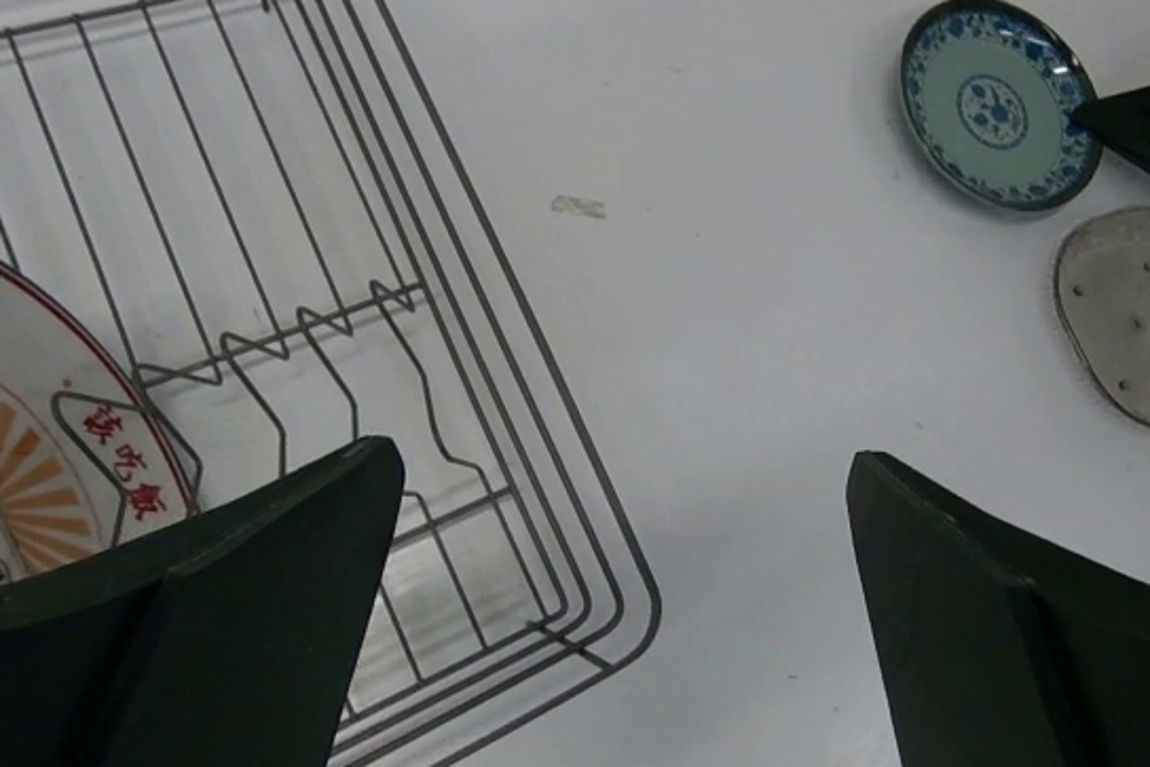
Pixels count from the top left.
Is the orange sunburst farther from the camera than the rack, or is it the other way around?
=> the rack
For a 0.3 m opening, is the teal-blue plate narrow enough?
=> yes
